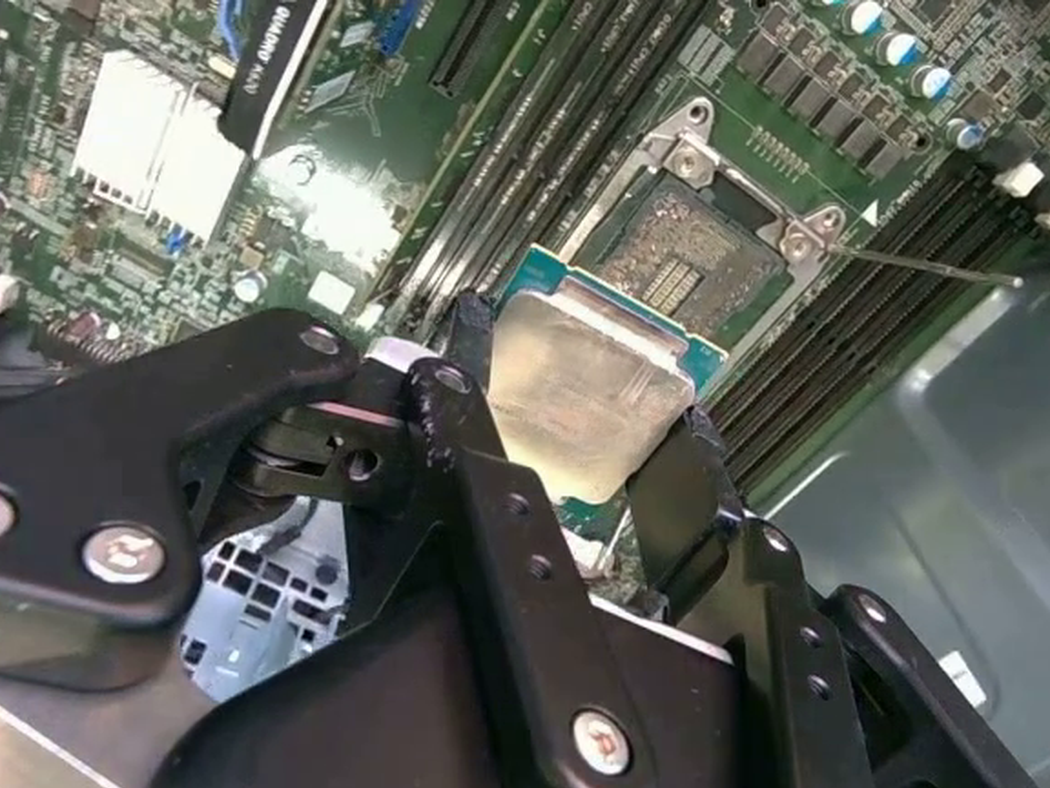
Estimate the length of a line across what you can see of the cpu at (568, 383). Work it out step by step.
Real span ~ 4.1 cm
Edge pixels: (492, 337), (661, 439)
Span in the image = sqrt((661 - 492)**2 + (439 - 337)**2) = 197 px
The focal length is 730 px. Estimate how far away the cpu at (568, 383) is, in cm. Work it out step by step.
Distance = focal length * real span / span in the image = 730 * 4.1 / 197 = 15.2 cm
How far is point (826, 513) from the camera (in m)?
0.264
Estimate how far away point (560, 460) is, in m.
0.154
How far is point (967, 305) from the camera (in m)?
0.246
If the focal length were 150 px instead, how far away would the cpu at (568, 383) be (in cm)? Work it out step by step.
Distance = focal length * real span / span in the image = 150 * 4.1 / 197 = 3.1 cm
